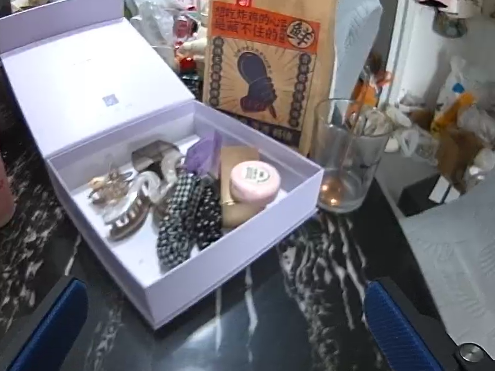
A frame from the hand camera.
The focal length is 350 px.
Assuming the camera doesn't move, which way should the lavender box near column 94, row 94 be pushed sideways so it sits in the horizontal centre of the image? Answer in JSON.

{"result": "right"}

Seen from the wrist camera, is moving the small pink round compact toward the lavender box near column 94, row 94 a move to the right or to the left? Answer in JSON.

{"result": "left"}

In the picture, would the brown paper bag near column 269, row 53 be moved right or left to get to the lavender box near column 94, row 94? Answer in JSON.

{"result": "left"}

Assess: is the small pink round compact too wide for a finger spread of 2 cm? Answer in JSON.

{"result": true}

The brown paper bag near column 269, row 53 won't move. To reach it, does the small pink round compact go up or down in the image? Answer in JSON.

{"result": "up"}

